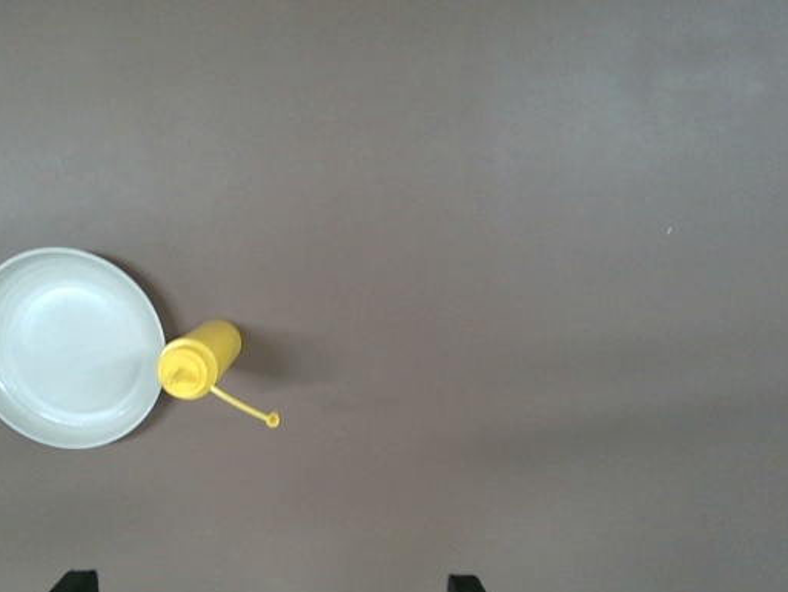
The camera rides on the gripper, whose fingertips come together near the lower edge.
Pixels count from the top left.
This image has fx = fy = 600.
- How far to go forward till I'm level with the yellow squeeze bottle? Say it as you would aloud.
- Eleven inches.
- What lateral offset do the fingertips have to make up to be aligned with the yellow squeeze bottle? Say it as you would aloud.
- Left three inches.
